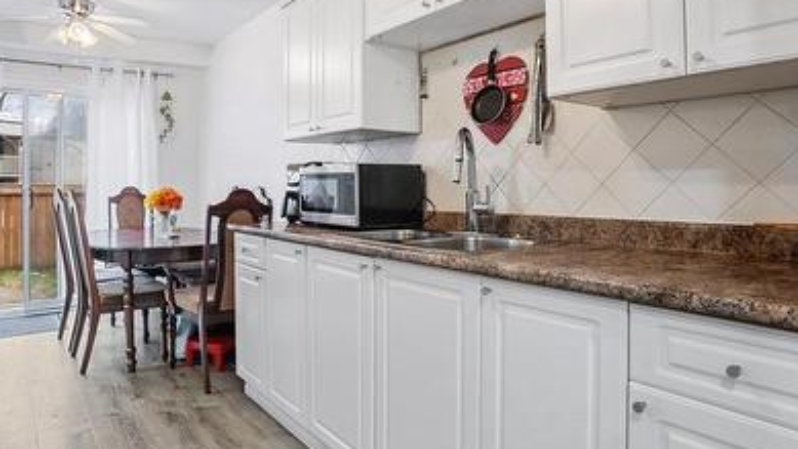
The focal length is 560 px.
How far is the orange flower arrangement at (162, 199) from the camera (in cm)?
397.4
